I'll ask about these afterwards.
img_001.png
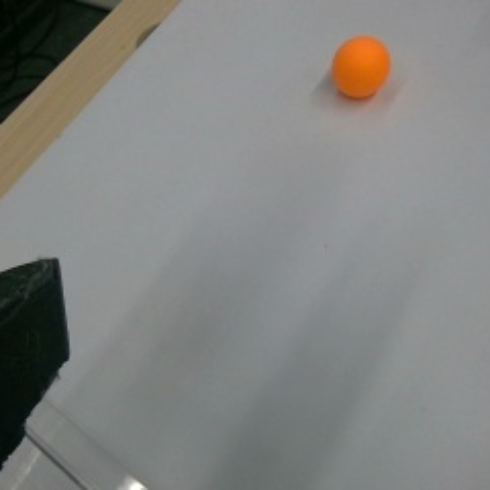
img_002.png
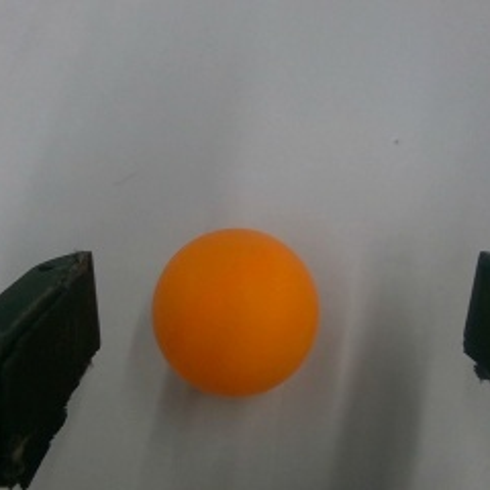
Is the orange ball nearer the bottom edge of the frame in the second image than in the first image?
yes
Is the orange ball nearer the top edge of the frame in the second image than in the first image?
no
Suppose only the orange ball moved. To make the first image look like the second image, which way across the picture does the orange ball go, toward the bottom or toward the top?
toward the bottom
